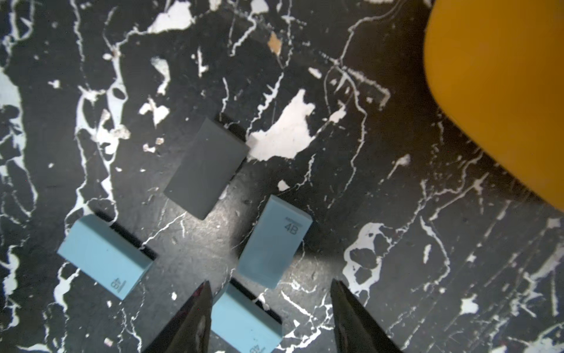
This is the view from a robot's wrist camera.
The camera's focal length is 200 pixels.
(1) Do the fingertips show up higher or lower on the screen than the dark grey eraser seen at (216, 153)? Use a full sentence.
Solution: In the 2D image, the fingertips appear lower than the dark grey eraser seen at (216, 153).
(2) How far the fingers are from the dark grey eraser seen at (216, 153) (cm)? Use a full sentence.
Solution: Right now, the dark grey eraser seen at (216, 153) is 6.8 centimeters from the gripper tips.
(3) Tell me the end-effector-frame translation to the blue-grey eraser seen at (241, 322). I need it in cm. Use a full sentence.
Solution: To bring the fingertips to the blue-grey eraser seen at (241, 322), the gripper must move 1.9 centimeters left, 3.3 centimeters down and 0.5 centimeters forward.
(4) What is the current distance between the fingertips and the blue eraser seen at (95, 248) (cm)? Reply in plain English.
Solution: Straight-line range from the fingertips to the blue eraser seen at (95, 248): 10.1 centimeters.
